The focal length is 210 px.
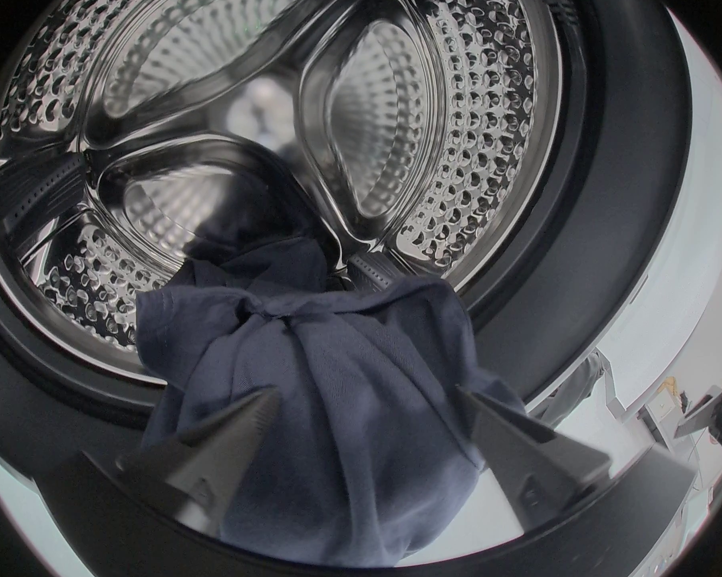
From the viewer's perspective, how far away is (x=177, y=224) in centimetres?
21.7

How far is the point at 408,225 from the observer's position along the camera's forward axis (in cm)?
32.2

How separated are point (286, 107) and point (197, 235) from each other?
20.4 cm

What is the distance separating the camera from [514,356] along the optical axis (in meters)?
0.20

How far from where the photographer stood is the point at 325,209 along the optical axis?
27.5cm

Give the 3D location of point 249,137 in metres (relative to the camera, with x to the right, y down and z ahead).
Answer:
(-0.120, -0.163, 0.176)

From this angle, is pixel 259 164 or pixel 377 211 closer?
pixel 259 164

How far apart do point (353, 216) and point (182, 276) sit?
0.25m

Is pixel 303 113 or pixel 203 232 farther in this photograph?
pixel 203 232

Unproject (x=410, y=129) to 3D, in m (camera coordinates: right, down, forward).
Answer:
(0.072, -0.233, 0.250)

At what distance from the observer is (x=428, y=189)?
0.963 feet

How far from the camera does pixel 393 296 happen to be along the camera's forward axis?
0.433ft

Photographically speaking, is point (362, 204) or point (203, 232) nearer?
point (203, 232)

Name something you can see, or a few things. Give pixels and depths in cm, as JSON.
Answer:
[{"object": "drum", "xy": [378, 126], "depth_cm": 23.9}]

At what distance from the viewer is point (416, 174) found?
29.1 centimetres

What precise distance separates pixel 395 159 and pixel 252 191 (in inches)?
8.26

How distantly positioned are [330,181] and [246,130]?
4.69 inches

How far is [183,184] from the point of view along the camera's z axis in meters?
0.19
